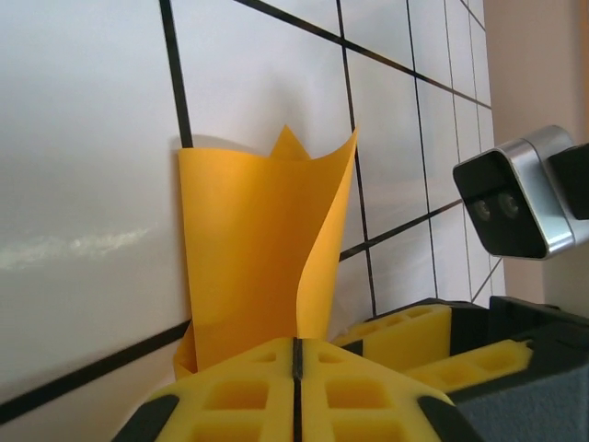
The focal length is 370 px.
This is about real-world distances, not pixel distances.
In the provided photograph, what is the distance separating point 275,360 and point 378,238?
0.131 m

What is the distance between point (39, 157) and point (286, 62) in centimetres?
9.6

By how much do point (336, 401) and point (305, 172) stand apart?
0.256 ft

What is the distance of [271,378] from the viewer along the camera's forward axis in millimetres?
70

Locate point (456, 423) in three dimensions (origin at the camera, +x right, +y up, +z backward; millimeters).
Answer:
(25, -31, -55)

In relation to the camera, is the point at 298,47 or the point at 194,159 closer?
the point at 194,159

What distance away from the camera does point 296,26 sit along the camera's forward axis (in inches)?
5.77

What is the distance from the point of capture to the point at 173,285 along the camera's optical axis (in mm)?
98

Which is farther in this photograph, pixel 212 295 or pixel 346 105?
pixel 346 105

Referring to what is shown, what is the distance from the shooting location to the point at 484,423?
0.274ft

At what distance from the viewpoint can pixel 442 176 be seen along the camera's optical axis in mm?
292

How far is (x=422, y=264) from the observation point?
0.818 ft

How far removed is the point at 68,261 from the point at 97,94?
39 millimetres

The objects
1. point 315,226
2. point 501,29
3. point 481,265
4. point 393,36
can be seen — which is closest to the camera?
point 315,226

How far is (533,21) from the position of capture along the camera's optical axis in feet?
1.659

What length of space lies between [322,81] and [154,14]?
81 millimetres

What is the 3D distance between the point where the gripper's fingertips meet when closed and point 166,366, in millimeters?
35

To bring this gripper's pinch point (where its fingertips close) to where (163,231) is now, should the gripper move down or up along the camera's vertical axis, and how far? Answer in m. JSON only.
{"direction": "up", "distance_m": 0.032}

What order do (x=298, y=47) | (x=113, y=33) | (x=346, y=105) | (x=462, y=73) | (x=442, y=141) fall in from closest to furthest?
(x=113, y=33)
(x=298, y=47)
(x=346, y=105)
(x=442, y=141)
(x=462, y=73)

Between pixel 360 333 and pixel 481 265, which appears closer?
pixel 360 333

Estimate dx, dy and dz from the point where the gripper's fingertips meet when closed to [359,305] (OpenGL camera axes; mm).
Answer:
(31, -6, -84)

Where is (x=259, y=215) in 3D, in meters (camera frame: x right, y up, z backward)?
(-0.011, 0.002, -0.116)

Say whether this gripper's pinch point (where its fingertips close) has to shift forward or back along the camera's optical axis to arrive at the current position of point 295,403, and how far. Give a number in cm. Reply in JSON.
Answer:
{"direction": "back", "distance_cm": 2.8}

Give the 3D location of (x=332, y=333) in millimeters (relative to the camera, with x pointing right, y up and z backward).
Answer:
(17, -48, -158)

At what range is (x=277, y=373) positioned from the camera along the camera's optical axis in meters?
0.071

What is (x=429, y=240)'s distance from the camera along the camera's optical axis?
0.262m

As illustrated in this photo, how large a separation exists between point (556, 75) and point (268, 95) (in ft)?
1.805
